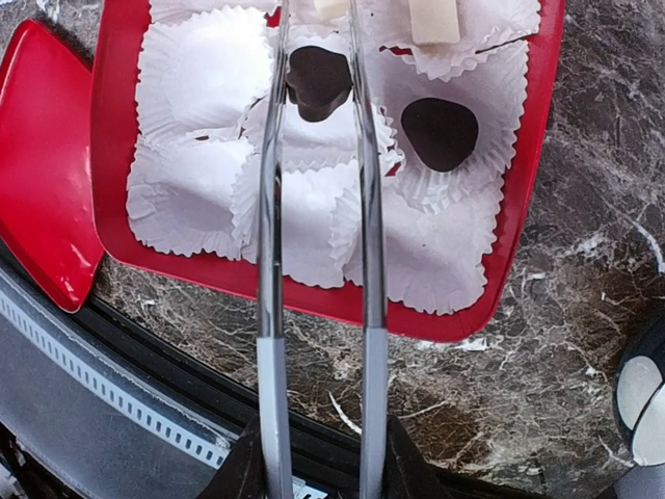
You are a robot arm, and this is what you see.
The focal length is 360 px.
How far away does the surface at column 303, row 253 sit from the point where this was shot? Reply in plain English.
The image puts the surface at column 303, row 253 at a depth of 16.4 cm.
Pick the farther one: the surface at column 196, row 30 or the surface at column 550, row 343. Reply in plain English.
From the camera's viewpoint, the farther of the surface at column 196, row 30 and the surface at column 550, row 343 is the surface at column 550, row 343.
What's the 3D distance the surface at column 200, row 86 to the surface at column 303, row 253? Reply in plain English.
The distance separating the surface at column 200, row 86 and the surface at column 303, row 253 is roughly 10.5 cm.
Where along the depth axis is the surface at column 101, row 439, counting from the camera? Reply in plain English.
The distance from the camera to the surface at column 101, row 439 comes out to 32.1 cm.
Depth order question: does the surface at column 278, row 410 come after the surface at column 52, row 41 going away from the camera? Reply YES or NO.
NO
does the surface at column 200, row 86 exceed 40 cm in distance from the camera
Reply YES or NO.
NO
